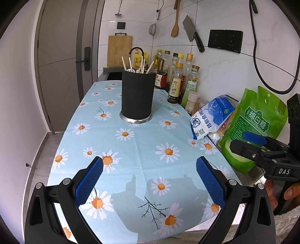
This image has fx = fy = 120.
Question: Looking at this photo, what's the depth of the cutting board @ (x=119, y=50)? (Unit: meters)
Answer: 1.030 m.

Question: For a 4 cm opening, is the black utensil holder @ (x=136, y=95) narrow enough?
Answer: Nope.

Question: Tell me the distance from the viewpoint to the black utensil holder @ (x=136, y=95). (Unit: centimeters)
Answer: 33.9 cm.

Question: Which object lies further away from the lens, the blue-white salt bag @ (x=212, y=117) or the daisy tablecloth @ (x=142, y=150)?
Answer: The blue-white salt bag.

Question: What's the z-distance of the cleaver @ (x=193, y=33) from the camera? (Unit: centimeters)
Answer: 42.2 cm.

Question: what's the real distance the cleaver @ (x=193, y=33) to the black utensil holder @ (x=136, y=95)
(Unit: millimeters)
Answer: 463 mm.

